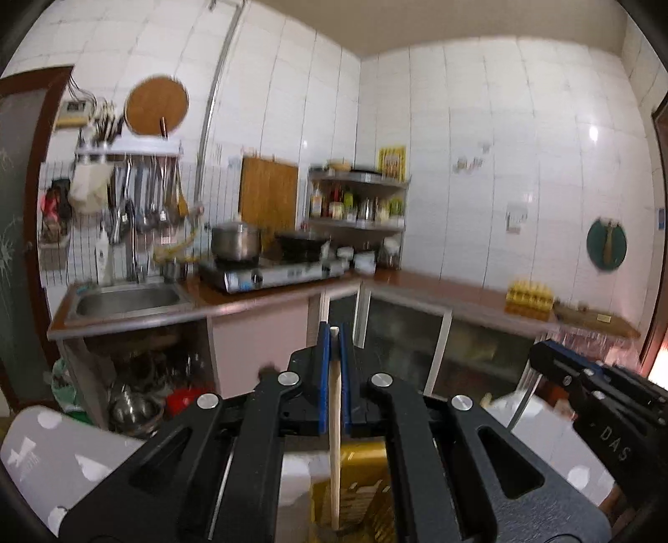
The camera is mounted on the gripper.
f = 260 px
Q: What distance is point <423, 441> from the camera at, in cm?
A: Roughly 5.1 cm from the viewpoint.
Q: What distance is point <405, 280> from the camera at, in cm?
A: Roughly 156.2 cm from the viewpoint.
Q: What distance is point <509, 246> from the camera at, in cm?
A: Roughly 138.8 cm from the viewpoint.
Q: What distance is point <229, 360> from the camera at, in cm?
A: Roughly 96.7 cm from the viewpoint.
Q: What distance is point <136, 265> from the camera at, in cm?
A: Roughly 95.9 cm from the viewpoint.
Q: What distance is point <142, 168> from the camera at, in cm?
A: Roughly 92.7 cm from the viewpoint.
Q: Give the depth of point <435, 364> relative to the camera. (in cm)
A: About 122.0 cm.
